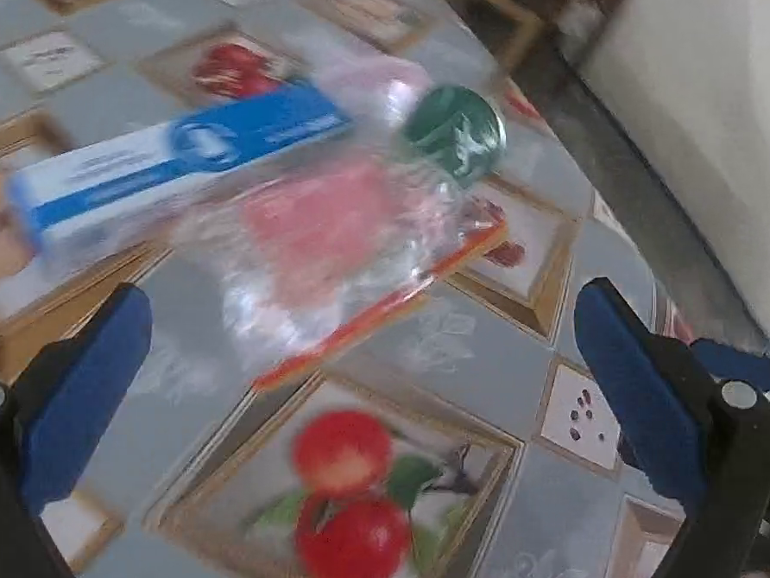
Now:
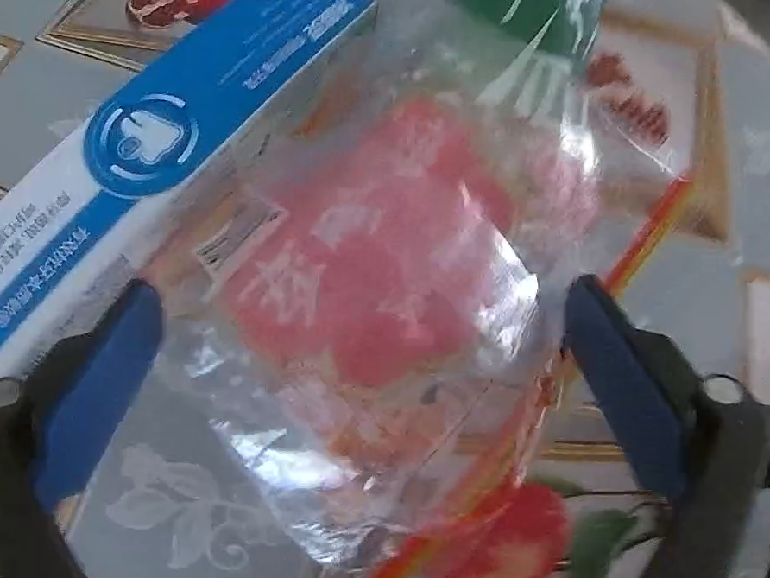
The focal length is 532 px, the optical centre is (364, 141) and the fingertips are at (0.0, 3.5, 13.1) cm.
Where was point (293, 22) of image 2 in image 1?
[301, 118]
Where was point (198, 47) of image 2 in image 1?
[241, 111]
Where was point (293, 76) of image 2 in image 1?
[294, 145]
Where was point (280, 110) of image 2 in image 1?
[281, 162]
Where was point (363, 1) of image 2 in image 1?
[346, 120]
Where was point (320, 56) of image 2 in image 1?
[312, 141]
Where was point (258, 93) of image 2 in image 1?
[273, 146]
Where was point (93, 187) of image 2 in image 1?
[168, 156]
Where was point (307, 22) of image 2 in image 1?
[310, 120]
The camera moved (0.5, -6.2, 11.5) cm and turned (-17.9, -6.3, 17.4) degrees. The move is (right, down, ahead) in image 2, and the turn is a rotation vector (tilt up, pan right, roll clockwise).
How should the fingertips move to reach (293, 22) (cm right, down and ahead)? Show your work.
Match in image 1: (301, 118)
Lens distortion: small
Without the rotation = (301, 118) rotated by (17.9, 6.3, -17.4) degrees = (327, -41)
Parallax in y = -41 − 22 = -63 px
Pixels from centre = -41 − 141 = -182 px
Depth = (focal length × move down − pixels from centre × move ahead) ÷ parallax = (532 × (-6.2) − (-182) × 11.5) ÷ (-63) = (-3298.4 − (-2093)) ÷ (-63) = -1205.4 ÷ (-63) = 19.1 cm
Right of the camera = (x − centre x) × depth ÷ focal length = (293 − 364) × 19.1 ÷ 532 = -2.5 cm
Down from the camera = (y − centre y) × depth ÷ focal length = (22 − 141) × 19.1 ÷ 532 = -4.3 cm
From the fingertips = (right, down, depth) − fingertips = (-2.5, -4.3, 19.1) − (0.0, 3.5, 13.1) = (-2.5, -7.8, 6.0) cm
Between the fingers? no
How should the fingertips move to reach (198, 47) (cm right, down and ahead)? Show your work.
Match in image 1: (241, 111)
Lens distortion: small
Without the rotation = (241, 111) rotated by (17.9, 6.3, -17.4) degrees = (266, -27)
Parallax in y = -27 − 47 = -74 px
Pixels from centre = -27 − 141 = -168 px
Depth = (focal length × move down − pixels from centre × move ahead) ÷ parallax = (532 × (-6.2) − (-168) × 11.5) ÷ (-74) = (-3298.4 − (-1932)) ÷ (-74) = -1366.4 ÷ (-74) = 18.5 cm
Right of the camera ≈ -6.0 cm
Down from the camera ≈ -3.4 cm
From the fingertips = (right, down, depth) − fingertips = (-6.0, -3.4, 18.5) − (0.0, 3.5, 13.1) = (-6.0, -6.9, 5.4) cm
Between the fingers? no
